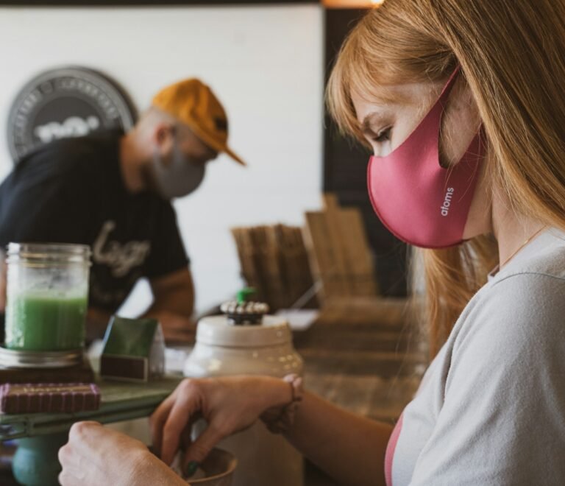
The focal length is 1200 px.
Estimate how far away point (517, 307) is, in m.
1.149
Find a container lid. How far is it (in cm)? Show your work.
Location: (243, 333)
Edge pixels: (196, 332), (290, 333)
Apparent size = sqrt((290 - 196)^2 + (333 - 332)^2) = 94 px
Real size ≈ 11.1 cm
Distance from the camera = focal length * real size / apparent size = 1200 * 11.1 / 94 = 141.7 cm
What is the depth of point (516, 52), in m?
1.228
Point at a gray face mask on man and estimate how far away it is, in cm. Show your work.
Location: (176, 174)
Edge pixels: (153, 165), (201, 182)
Apparent size = sqrt((201 - 153)^2 + (182 - 165)^2) = 51 px
Real size ≈ 10.3 cm
Distance from the camera = focal length * real size / apparent size = 1200 * 10.3 / 51 = 242.4 cm
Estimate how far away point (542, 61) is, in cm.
122.6
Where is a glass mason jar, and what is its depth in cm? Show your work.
Location: (46, 296)
Edge pixels: (42, 350), (51, 244)
Apparent size = sqrt((51 - 42)^2 + (350 - 244)^2) = 106 px
Real size ≈ 12.9 cm
Distance from the camera = focal length * real size / apparent size = 1200 * 12.9 / 106 = 146.0 cm
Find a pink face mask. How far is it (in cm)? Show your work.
Location: (426, 184)
Edge pixels: (414, 244), (458, 68)
Apparent size = sqrt((458 - 414)^2 + (244 - 68)^2) = 181 px
Real size ≈ 19.9 cm
Distance from the camera = focal length * real size / apparent size = 1200 * 19.9 / 181 = 131.9 cm
